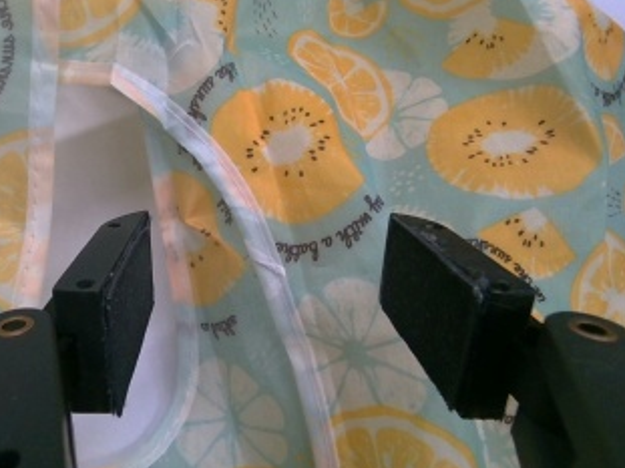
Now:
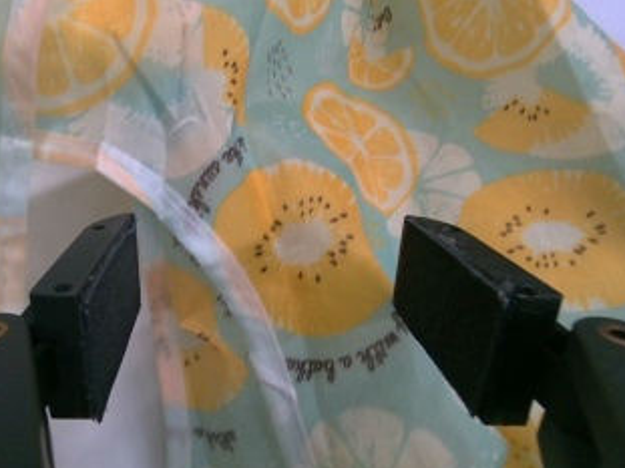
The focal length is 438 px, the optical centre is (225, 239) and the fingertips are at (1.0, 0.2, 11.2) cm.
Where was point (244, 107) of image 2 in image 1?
[234, 37]
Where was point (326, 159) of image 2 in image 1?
[308, 83]
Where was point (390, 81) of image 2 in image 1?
[367, 30]
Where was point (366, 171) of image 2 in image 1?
[346, 101]
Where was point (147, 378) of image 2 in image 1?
[159, 280]
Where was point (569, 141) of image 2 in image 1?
[521, 61]
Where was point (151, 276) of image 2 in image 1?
[161, 189]
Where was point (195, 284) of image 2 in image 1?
[197, 185]
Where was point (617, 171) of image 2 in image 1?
[561, 80]
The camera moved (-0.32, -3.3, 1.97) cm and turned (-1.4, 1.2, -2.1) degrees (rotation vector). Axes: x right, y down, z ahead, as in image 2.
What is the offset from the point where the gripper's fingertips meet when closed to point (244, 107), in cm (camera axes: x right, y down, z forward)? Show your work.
In image 1: (234, 37)
Lens distortion: small
Corrected for the turn = (234, 37) rotated by (1.4, -1.2, 2.1) degrees = (233, 24)
Shift in y = 24 - 107 = -83 px
Pixels from centre = 24 - 239 = -215 px
Depth = (focal length * move down - pixels from centre * move ahead) / shift = (438 * (-3.3) - (-215) * 1.97) / (-83) = (-1445.4 - (-423.55)) / (-83) = -1021.85 / (-83) = 12.3 cm
Right of the camera = (x - centre x) * depth / focal length = (244 - 225) * 12.3 / 438 = 0.5 cm
Down from the camera = (y - centre y) * depth / focal length = (107 - 239) * 12.3 / 438 = -3.7 cm
From the fingertips = (right, down, depth) - fingertips = (0.5, -3.7, 12.3) - (1.0, 0.2, 11.2) = (-0.5, -3.9, 1.1) cm
Is that point where the fingertips would close? no
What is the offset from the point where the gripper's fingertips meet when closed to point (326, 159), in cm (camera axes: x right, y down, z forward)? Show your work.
In image 1: (308, 83)
Lens distortion: small
Corrected for the turn = (308, 83) rotated by (1.4, -1.2, 2.1) degrees = (305, 74)
Shift in y = 74 - 159 = -85 px
Pixels from centre = 74 - 239 = -165 px
Depth = (focal length * move down - pixels from centre * move ahead) / shift = (438 * (-3.3) - (-165) * 1.97) / (-85) = (-1445.4 - (-325.05)) / (-85) = -1120.35 / (-85) = 13.2 cm
Right of the camera = (x - centre x) * depth / focal length = (326 - 225) * 13.2 / 438 = 3.0 cm
Down from the camera = (y - centre y) * depth / focal length = (159 - 239) * 13.2 / 438 = -2.4 cm
From the fingertips = (right, down, depth) - fingertips = (3.0, -2.4, 13.2) - (1.0, 0.2, 11.2) = (2.0, -2.6, 2.0) cm
Is that point where the fingertips would close? no
